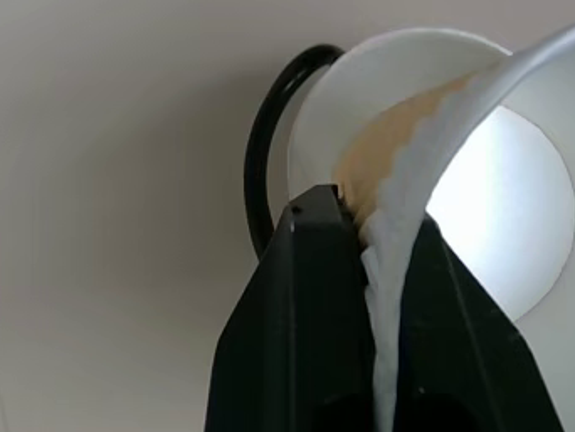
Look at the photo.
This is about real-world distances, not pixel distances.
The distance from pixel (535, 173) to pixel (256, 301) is 10.5 cm.
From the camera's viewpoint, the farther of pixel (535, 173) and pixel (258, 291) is pixel (535, 173).
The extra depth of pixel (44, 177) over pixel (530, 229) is 19.2 cm.
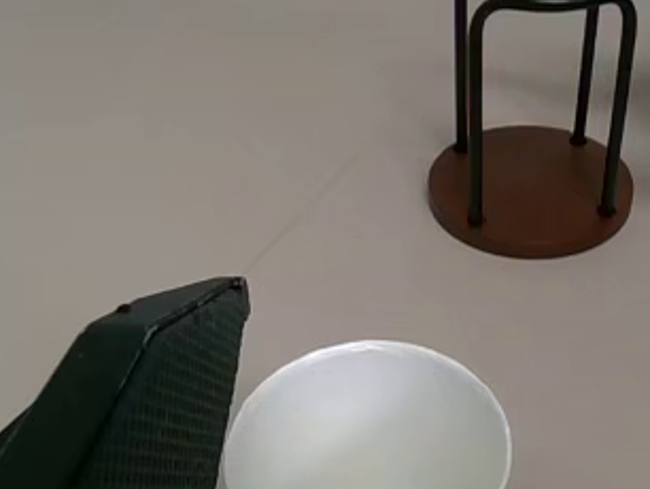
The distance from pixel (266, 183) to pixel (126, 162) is 8.2 cm.
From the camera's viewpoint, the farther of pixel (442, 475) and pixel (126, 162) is pixel (126, 162).
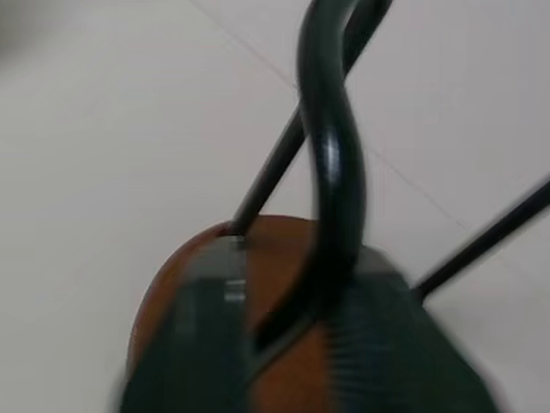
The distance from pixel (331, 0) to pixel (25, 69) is 16.7 cm.
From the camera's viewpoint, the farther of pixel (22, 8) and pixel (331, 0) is pixel (22, 8).
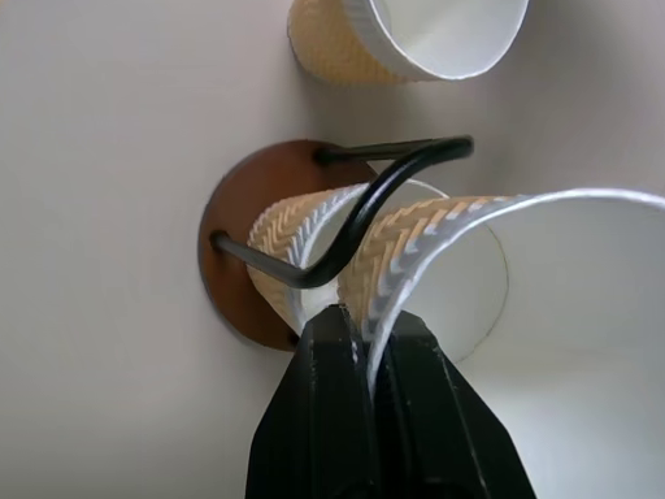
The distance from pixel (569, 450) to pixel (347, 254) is 6.9 cm.
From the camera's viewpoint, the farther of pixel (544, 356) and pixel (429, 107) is pixel (429, 107).
